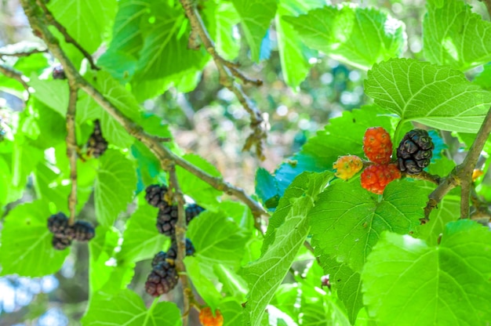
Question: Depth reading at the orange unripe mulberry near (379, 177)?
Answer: ~37.3 cm

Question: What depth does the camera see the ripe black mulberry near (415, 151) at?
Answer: ~37.0 cm

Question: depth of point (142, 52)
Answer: ~55.5 cm

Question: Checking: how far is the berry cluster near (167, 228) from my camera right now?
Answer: ~49.5 cm

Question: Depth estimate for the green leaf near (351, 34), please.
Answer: ~46.1 cm

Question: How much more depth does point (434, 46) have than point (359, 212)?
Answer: ~7.8 cm

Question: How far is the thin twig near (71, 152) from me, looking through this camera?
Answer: ~51.7 cm

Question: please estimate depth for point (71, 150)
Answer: ~51.8 cm

